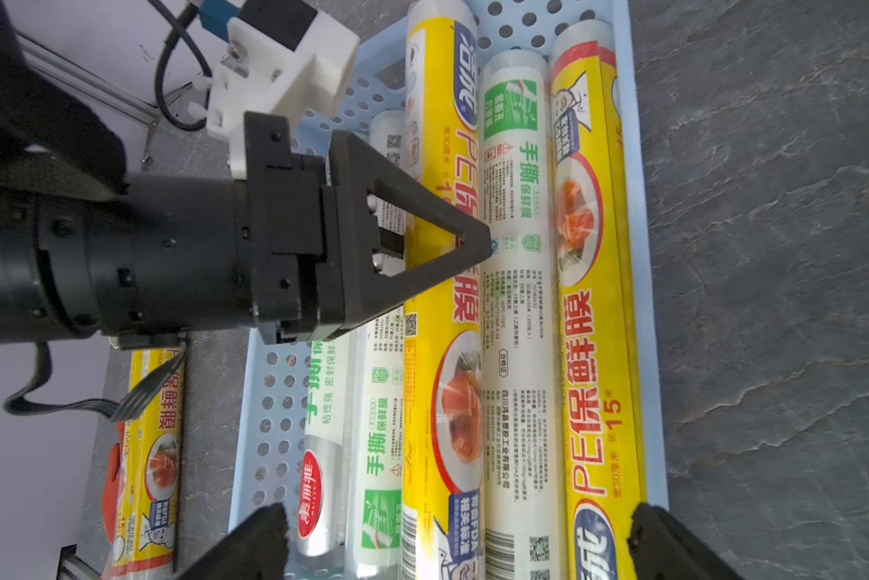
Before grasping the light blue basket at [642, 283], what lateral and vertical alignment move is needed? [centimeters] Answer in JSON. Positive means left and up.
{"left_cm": -6.9, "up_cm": 3.8}
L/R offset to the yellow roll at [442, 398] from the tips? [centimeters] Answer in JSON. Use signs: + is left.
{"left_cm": 0.6}
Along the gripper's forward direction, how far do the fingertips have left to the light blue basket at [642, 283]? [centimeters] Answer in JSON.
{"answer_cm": 6.7}
